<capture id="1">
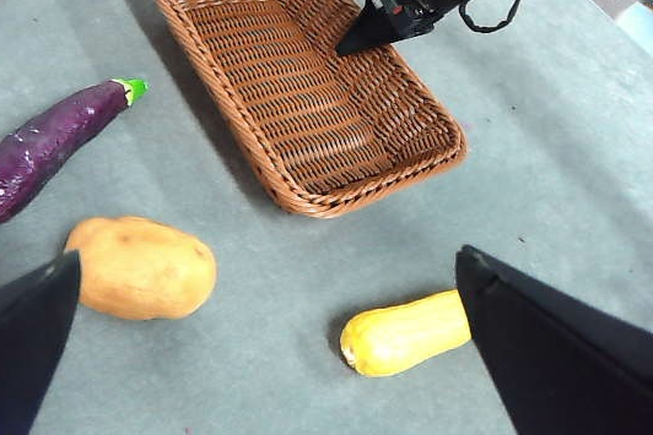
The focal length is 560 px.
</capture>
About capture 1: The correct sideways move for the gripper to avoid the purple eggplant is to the right.
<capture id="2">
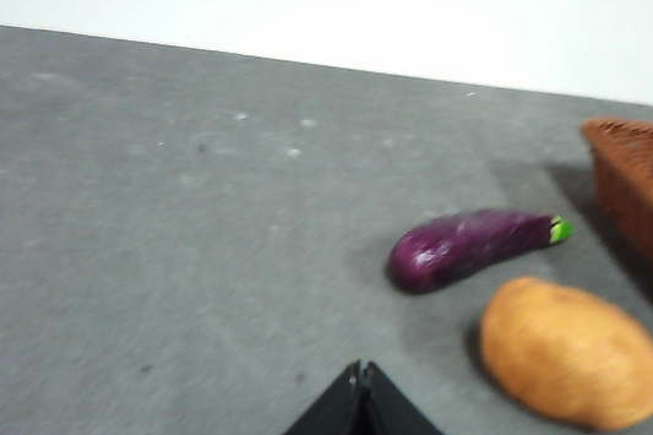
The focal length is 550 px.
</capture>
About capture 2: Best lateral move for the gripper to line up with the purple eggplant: right.
